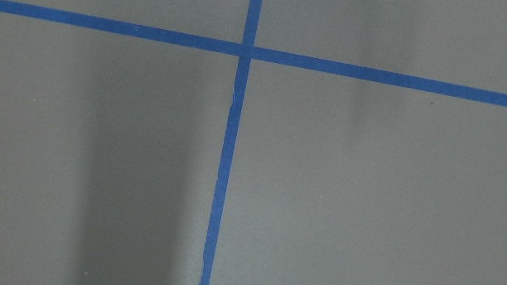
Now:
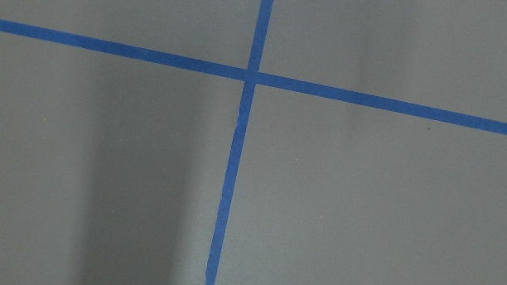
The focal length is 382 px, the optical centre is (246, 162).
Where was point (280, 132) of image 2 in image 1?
[277, 109]
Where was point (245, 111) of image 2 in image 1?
[241, 88]
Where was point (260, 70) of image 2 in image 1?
[255, 44]
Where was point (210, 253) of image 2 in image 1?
[208, 236]
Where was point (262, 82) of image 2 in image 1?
[257, 57]
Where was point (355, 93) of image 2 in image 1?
[356, 66]
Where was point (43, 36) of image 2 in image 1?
[30, 14]
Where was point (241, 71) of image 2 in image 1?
[235, 46]
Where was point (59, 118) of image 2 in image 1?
[49, 98]
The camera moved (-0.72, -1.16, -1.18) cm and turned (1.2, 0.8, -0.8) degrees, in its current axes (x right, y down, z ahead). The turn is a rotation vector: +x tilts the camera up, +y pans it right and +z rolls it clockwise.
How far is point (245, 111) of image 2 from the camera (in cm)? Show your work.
Match in image 1: (241, 88)
Lens distortion: small
Corrected for the turn = (241, 88) rotated by (-1.2, -0.8, 0.8) degrees = (237, 96)
Disparity in y = 96 − 111 = -15 px
Pixels from centre = 96 − 162 = -66 px
Depth = (focal length × move down − pixels from centre × move ahead) ÷ disparity = (382 × (-1.16) − (-66) × (-1.18)) ÷ (-15) = (-443.12 − 77.88) ÷ (-15) = -521 ÷ (-15) = 34.7 cm
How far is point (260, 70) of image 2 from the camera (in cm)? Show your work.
Match in image 1: (255, 44)
Lens distortion: small
Corrected for the turn = (255, 44) rotated by (-1.2, -0.8, 0.8) degrees = (251, 53)
Disparity in y = 53 − 70 = -17 px
Pixels from centre = 53 − 162 = -109 px
Depth = (focal length × move down − pixels from centre × move ahead) ÷ disparity = (382 × (-1.16) − (-109) × (-1.18)) ÷ (-17) = (-443.12 − 128.62) ÷ (-17) = -571.74 ÷ (-17) = 33.6 cm
